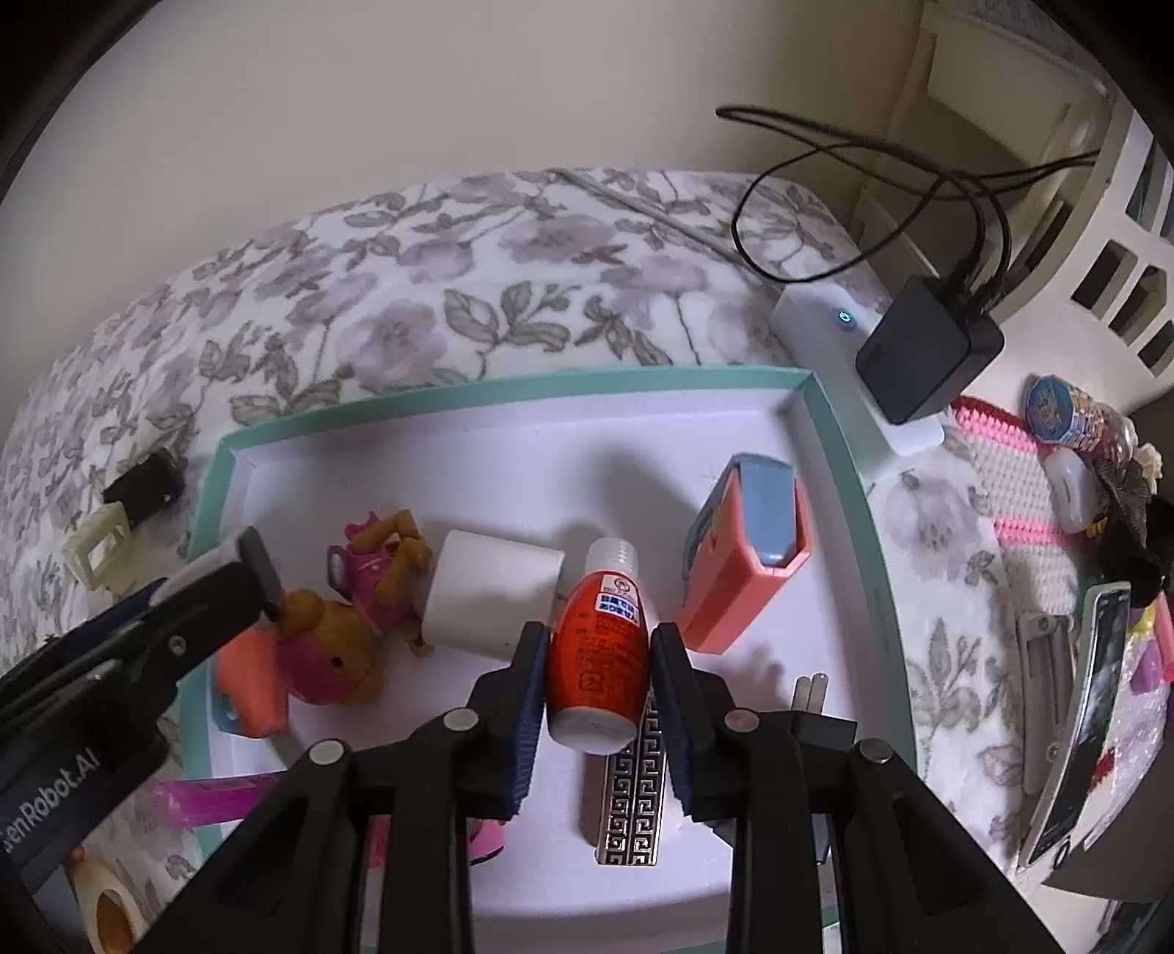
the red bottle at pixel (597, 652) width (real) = 2.6 cm.
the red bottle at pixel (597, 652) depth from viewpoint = 10.8 cm.
